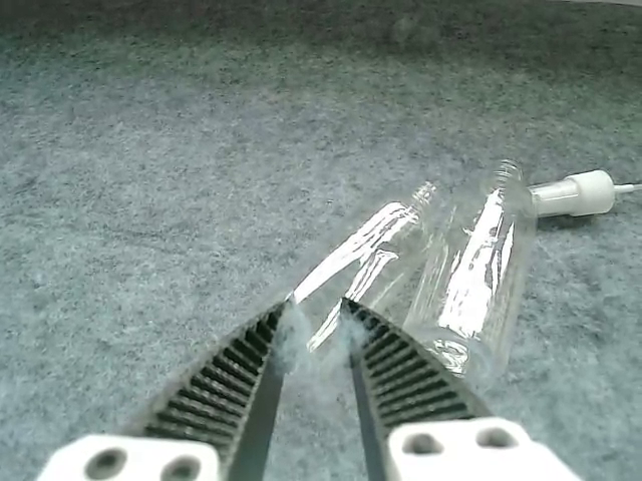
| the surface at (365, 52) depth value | 33.8 centimetres |
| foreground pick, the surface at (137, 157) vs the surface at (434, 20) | the surface at (137, 157) |
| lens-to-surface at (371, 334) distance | 11.8 centimetres |
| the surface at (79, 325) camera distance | 21.3 centimetres |
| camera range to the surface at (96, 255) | 23.6 centimetres |
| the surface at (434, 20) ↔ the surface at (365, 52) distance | 7.1 centimetres |
